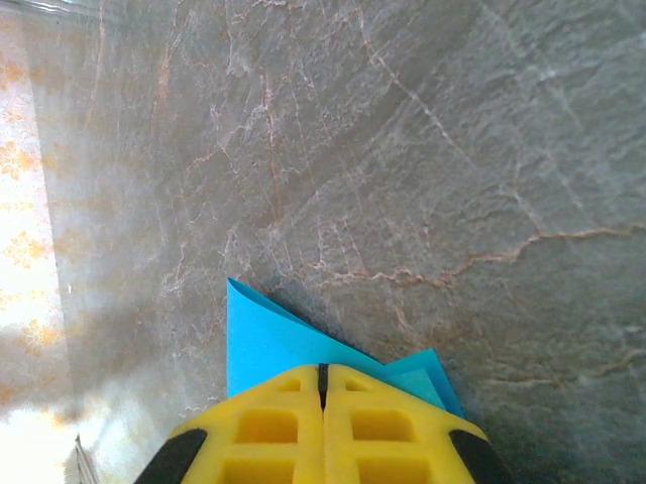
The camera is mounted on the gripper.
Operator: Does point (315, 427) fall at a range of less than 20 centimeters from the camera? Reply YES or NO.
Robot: YES
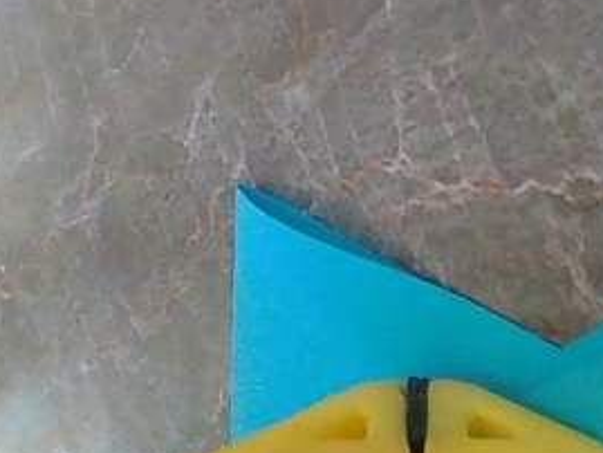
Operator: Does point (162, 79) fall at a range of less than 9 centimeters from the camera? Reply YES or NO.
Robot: NO
